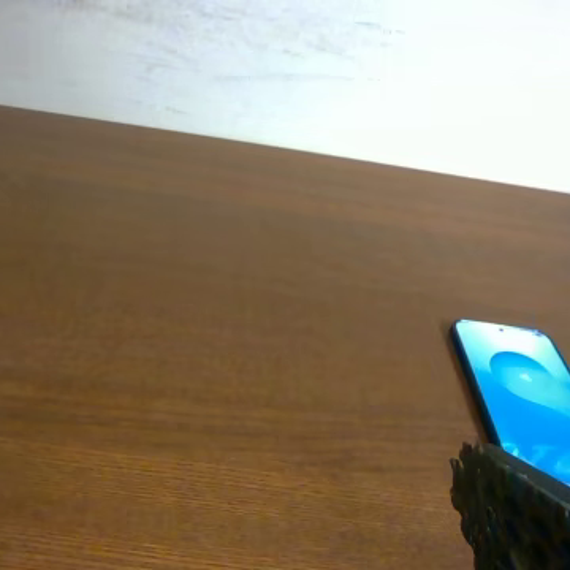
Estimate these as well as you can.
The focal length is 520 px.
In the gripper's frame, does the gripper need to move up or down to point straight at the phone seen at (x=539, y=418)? Down.
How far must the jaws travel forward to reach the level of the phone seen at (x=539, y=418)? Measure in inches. 7.1 inches.
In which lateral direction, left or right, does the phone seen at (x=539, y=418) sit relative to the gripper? Right.
